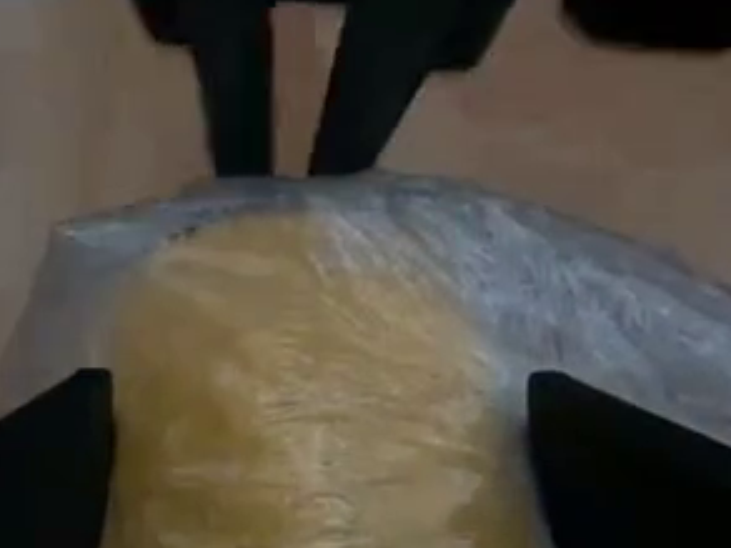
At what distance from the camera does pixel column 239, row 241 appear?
112 mm
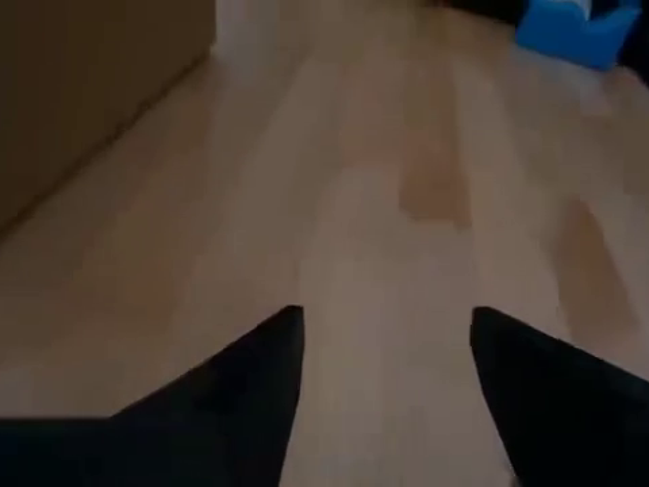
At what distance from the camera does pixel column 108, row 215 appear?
199 mm
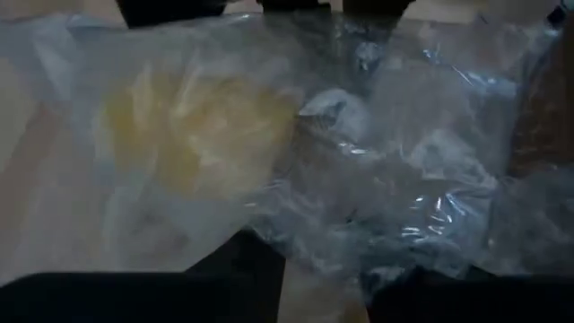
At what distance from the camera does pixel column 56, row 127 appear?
218 mm
